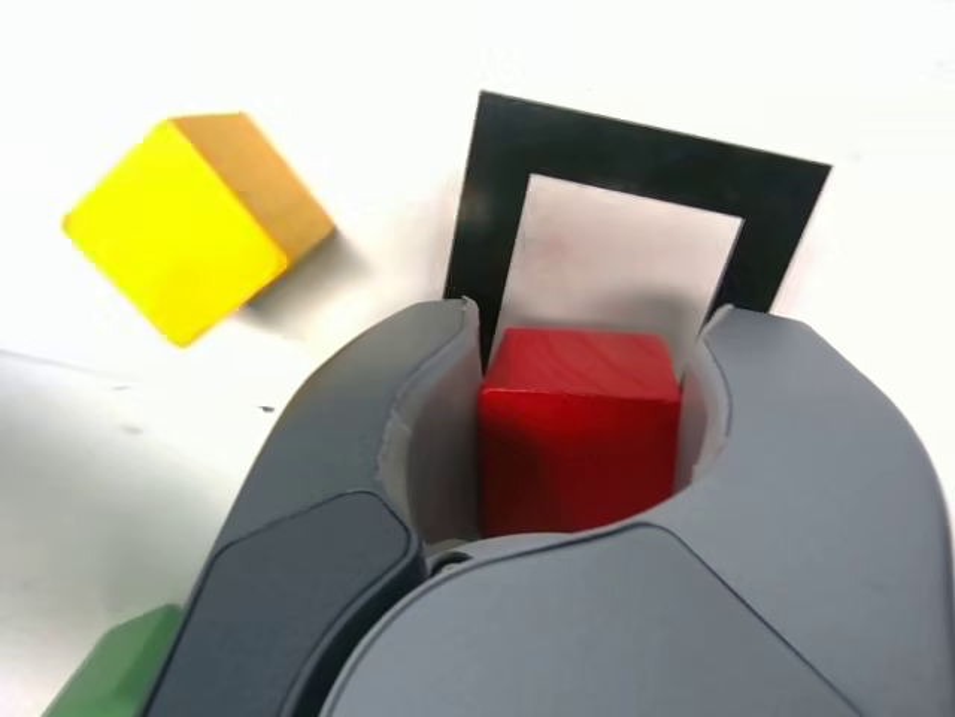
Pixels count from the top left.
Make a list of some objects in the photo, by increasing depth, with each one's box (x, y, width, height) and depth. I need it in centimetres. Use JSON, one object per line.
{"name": "yellow cube", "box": [64, 114, 269, 233], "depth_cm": 13.1}
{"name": "black square frame", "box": [445, 93, 386, 271], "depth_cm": 16.0}
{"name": "green block", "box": [43, 605, 139, 112], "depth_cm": 21.5}

